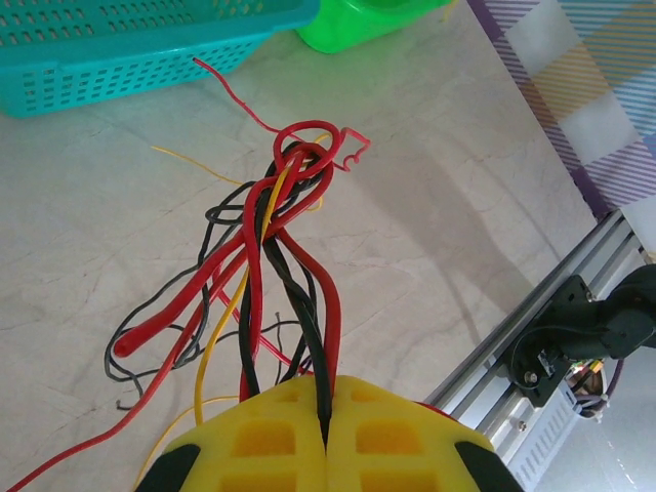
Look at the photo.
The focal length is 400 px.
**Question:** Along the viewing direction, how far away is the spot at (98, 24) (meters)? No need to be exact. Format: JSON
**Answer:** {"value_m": 0.33}

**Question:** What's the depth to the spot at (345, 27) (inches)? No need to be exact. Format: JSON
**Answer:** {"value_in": 15}

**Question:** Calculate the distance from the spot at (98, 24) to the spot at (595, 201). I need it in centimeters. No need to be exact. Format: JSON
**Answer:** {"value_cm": 74}

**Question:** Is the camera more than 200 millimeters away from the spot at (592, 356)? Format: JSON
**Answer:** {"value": true}

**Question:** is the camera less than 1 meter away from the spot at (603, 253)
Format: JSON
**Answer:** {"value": true}

